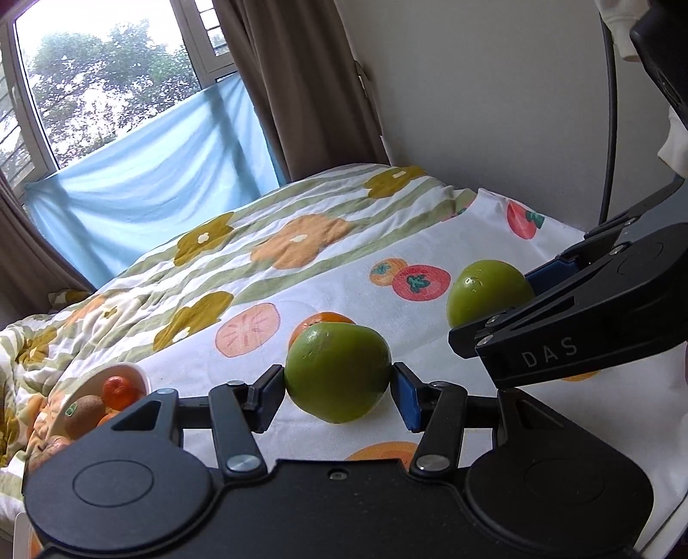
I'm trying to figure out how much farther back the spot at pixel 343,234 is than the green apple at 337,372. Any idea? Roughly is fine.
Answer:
70 centimetres
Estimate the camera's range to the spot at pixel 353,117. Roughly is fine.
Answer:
132 centimetres
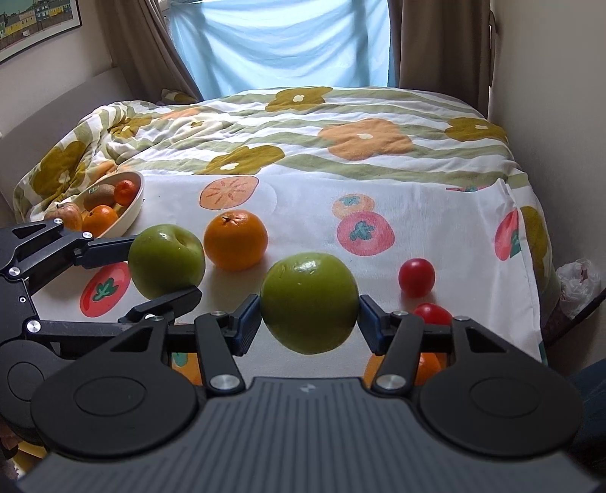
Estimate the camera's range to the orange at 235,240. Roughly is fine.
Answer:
24 centimetres
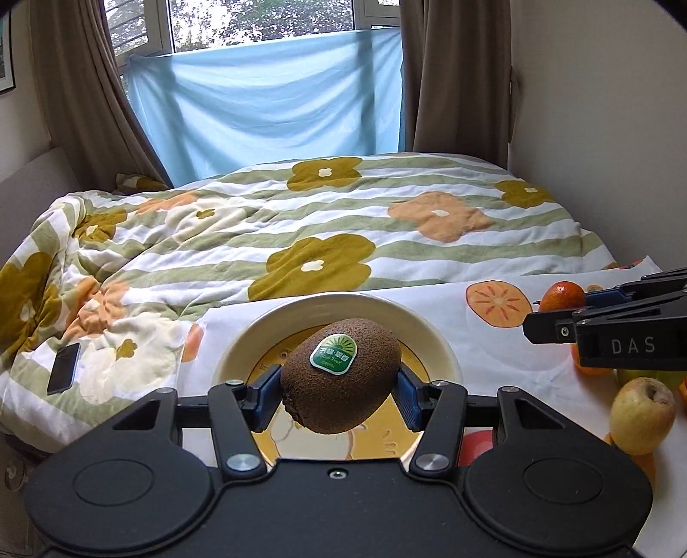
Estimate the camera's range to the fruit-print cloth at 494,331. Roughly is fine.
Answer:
30 centimetres
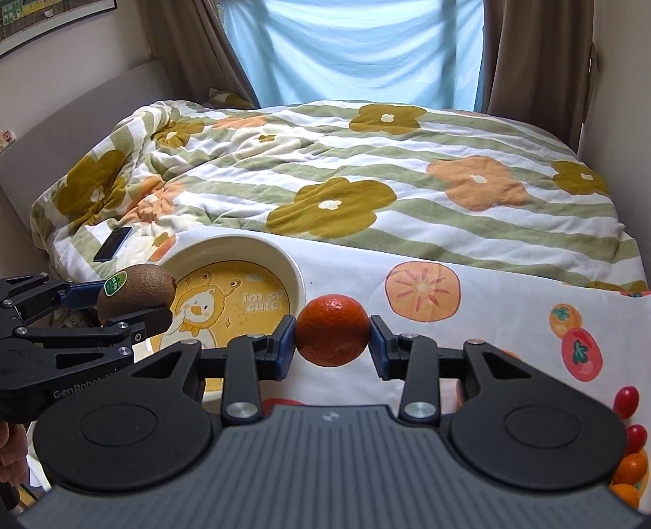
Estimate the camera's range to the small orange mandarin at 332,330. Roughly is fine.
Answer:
12 centimetres
